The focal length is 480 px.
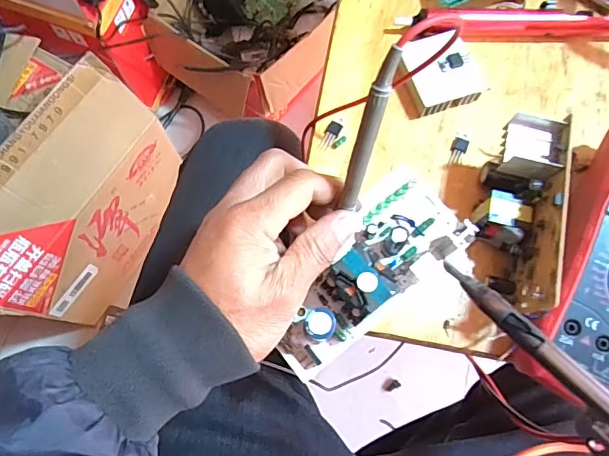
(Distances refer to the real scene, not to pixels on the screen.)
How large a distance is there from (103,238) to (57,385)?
0.524 meters

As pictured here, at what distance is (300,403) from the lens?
39.7 cm

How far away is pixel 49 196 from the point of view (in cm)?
58.1

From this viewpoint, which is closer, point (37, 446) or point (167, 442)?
point (37, 446)

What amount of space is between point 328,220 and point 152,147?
1.584 feet

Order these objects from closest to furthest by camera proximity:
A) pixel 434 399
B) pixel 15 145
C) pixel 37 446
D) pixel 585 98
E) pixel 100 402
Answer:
pixel 37 446 < pixel 100 402 < pixel 585 98 < pixel 15 145 < pixel 434 399

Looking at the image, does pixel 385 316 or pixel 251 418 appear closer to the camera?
pixel 385 316

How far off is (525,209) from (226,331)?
0.637 feet

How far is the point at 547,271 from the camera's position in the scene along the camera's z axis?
0.874 ft

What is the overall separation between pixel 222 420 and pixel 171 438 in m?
0.040

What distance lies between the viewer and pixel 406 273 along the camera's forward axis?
31.3cm

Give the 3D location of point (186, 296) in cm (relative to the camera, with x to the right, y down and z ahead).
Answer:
(-6.1, 3.5, 24.8)

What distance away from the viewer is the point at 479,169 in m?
0.338

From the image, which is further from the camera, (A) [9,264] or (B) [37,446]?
(A) [9,264]

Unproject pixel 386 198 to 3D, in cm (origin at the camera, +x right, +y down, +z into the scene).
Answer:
(5.5, -2.0, 32.3)

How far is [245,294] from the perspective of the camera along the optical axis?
0.801ft

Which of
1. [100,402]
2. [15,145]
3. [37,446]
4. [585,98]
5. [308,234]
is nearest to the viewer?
[37,446]

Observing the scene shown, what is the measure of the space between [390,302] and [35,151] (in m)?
0.465

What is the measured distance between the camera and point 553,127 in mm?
291

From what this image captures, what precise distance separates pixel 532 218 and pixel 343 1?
8.77 inches

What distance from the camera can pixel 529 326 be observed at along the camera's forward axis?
8.11 inches

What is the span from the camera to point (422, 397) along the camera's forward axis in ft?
2.612

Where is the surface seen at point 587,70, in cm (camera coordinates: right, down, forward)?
(21.4, -11.9, 36.3)
